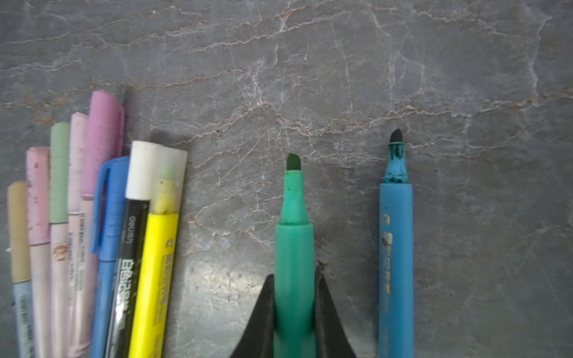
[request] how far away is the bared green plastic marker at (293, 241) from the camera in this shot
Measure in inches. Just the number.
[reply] 2.8
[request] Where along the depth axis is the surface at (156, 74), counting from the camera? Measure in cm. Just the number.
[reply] 13.1
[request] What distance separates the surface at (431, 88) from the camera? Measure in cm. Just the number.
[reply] 11.0
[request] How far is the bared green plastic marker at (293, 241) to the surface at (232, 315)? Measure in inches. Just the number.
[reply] 3.1
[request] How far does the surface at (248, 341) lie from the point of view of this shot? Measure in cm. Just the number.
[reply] 6.4
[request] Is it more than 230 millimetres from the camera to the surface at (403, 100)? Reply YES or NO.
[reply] NO.
